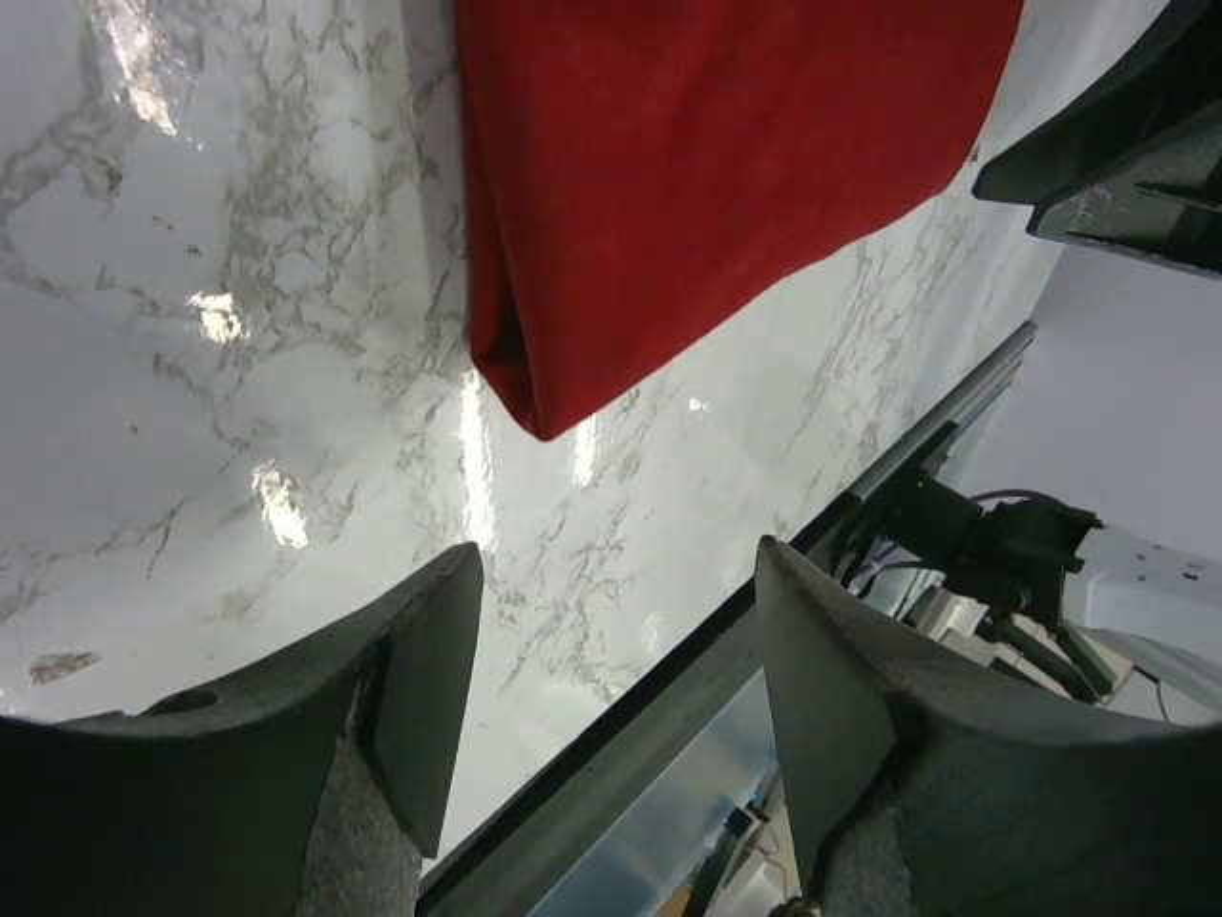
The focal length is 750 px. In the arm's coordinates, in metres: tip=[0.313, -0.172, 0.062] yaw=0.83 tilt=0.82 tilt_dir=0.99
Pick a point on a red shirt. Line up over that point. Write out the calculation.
Red shirt: at (707, 172)
Going straight down, the gripper lands at: (439, 426)
Offset right in the image ≈ 0.067 m
Offset up in the image ≈ 0.047 m
Image right, in the arm's axes = (cos(yaw), sin(yaw)) = (cos(0.83), sin(0.83)) = (0.675, 0.738)
Image up, in the arm's axes = (-sin(yaw), cos(yaw)) = (-0.738, 0.675)
Move = offset right × image right + offset up × image up = 0.067 × (0.675, 0.738) + 0.047 × (-0.738, 0.675) = (0.011, 0.081) m
Goal = tip + move = (0.313, -0.172) + (0.011, 0.081) = (0.324, -0.091) m
Length of the move = √(0.011² + 0.081²) = 0.082 m
Lined up already (within 0.02 m)? 0.082 ≥ 0.02, so no
